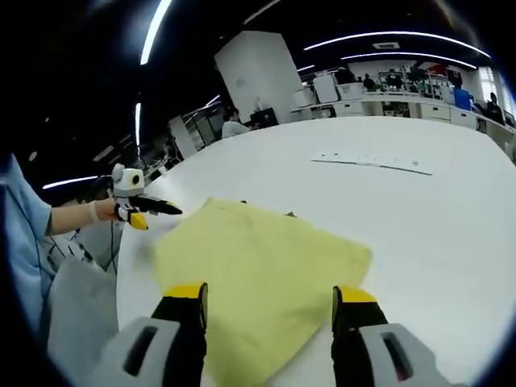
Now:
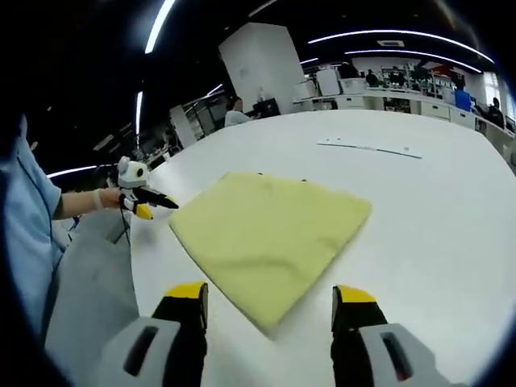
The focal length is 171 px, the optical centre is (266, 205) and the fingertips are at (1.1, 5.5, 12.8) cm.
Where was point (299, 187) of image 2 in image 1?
[285, 223]
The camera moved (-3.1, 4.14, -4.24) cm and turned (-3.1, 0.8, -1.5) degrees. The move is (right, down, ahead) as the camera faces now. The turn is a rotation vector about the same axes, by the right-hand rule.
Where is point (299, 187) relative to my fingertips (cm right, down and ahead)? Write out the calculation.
Same point in image 1: (285, 223)
Lens distortion: small
With the camera's turn undone = (285, 223) rotated by (3.1, -0.8, 1.5) degrees = (282, 214)
Shift in y = 214 - 187 = 27 px
Pixels from centre = 214 - 205 = 9 px
Depth = (focal length · move down - pixels from centre · move ahead) / shift = (171 · 4.14 - 9 · (-4.24)) / 27 = (707.94 - (-38.16)) / 27 = 746.1 / 27 = 27.6 cm
Right of the camera = (x - centre x) · depth / focal length = (299 - 266) · 27.6 / 171 = 5.3 cm
Down from the camera = (y - centre y) · depth / focal length = (187 - 205) · 27.6 / 171 = -2.9 cm
From the fingertips = (right, down, depth) - fingertips = (5.3, -2.9, 27.6) - (1.1, 5.5, 12.8) = (4.2, -8.4, 14.8) cm
Is that point where the fingertips would close? no
